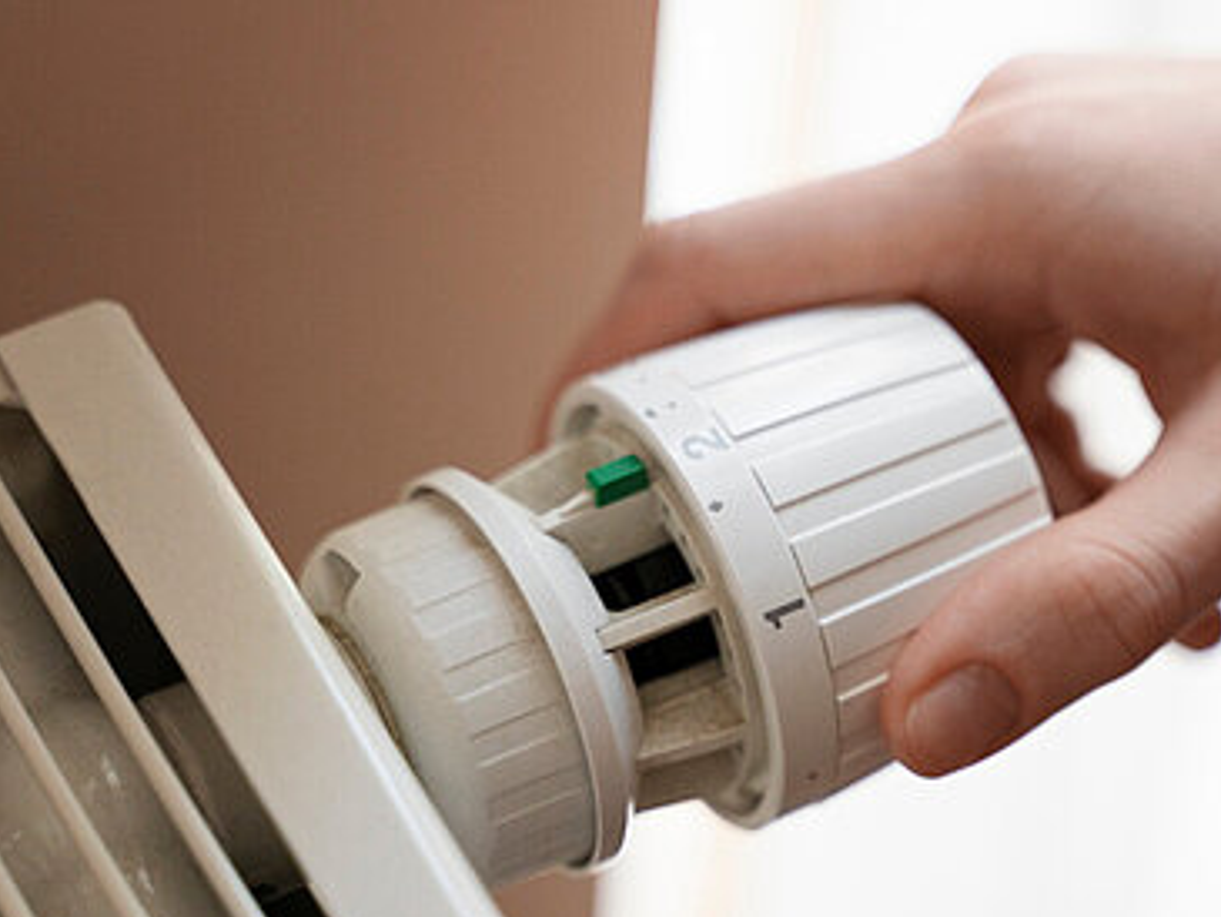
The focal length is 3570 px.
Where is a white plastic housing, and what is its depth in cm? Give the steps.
Position in the image: (747, 600)
Opposite edges: (406, 741), (1001, 399)
Span in pixels = √((1001 - 406)² + (741 - 399)²) = 686 px
Physical span ≈ 8.2 cm
Depth = focal length × physical span / span in pixels = 3570 × 8.2 / 686 = 42.7 cm
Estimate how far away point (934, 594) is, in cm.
43.5
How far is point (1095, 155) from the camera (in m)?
0.49
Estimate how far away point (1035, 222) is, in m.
0.49
